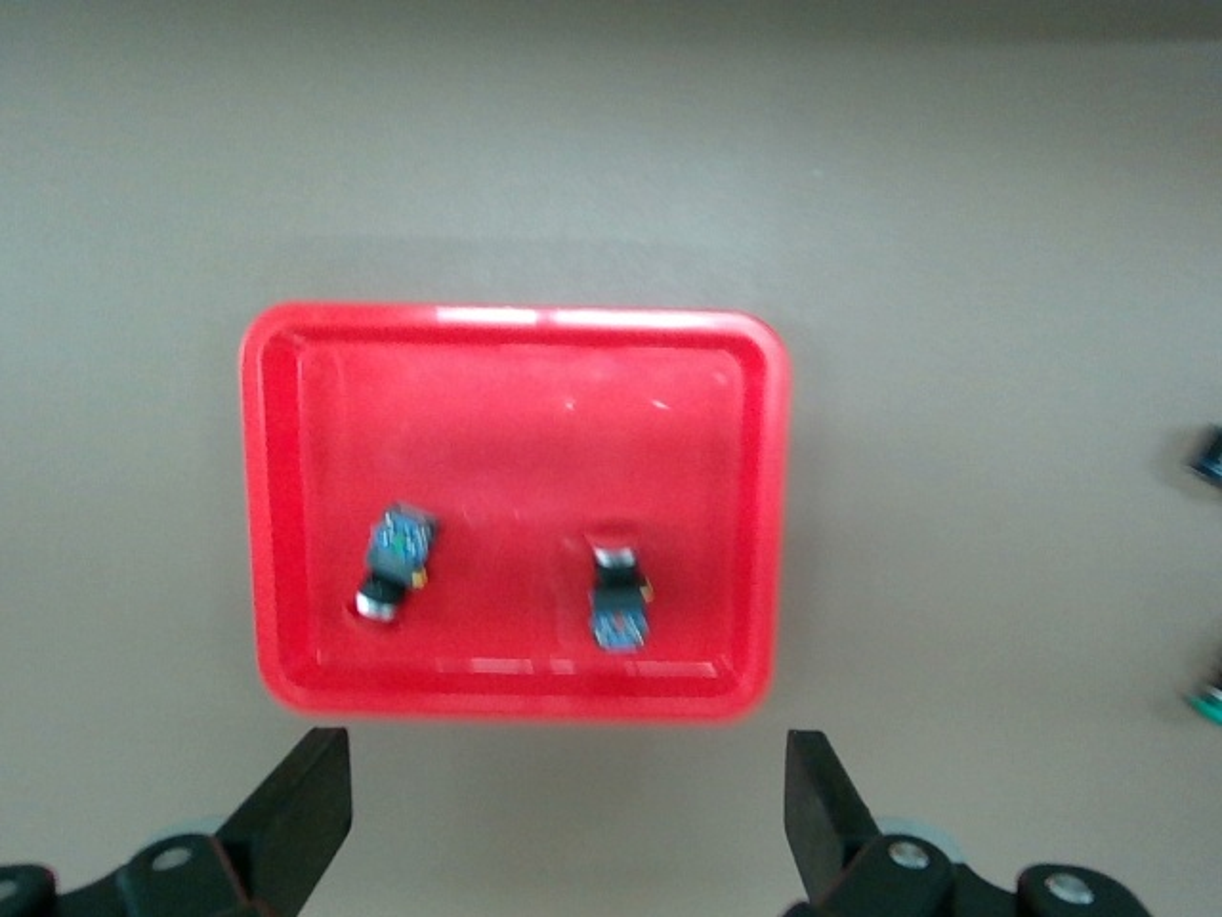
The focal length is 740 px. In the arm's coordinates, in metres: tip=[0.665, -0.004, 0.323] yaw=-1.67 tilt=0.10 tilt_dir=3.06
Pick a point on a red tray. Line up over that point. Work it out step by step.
Red tray: at (545, 430)
Spot straight below the gripper: (600, 469)
Offset right in the image ≈ -0.036 m
Offset up in the image ≈ 0.026 m
Image right, in the arm's axes = (cos(yaw), sin(yaw)) = (cos(-1.67), sin(-1.67)) = (-0.099, -0.995)
Image up, in the arm's axes = (-sin(yaw), cos(yaw)) = (0.995, -0.099)
Move = offset right * image right + offset up * image up = -0.036 * (-0.099, -0.995) + 0.026 * (0.995, -0.099) = (0.029, 0.033) m
Target = tip + move = (0.665, -0.004) + (0.029, 0.033) = (0.694, 0.029) m
Distance to move = sqrt(0.029^2 + 0.033^2) = 0.044 m
Lined up before moving (within 0.02 m)? 0.044 >= 0.02, so no
